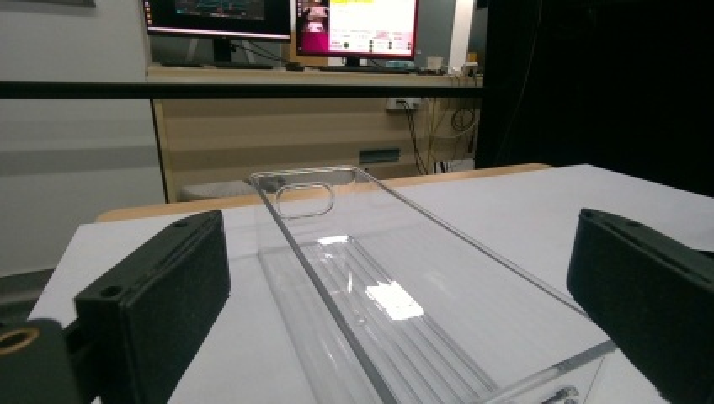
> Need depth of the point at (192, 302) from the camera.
About 0.08 meters.
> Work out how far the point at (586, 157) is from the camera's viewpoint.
About 1.51 meters.
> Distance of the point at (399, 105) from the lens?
About 1.66 meters.
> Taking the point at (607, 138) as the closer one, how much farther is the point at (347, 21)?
About 0.36 meters.
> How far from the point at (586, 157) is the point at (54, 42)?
About 1.92 meters.
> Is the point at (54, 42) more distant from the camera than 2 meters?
Nope.
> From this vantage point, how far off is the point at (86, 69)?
About 1.13 meters.
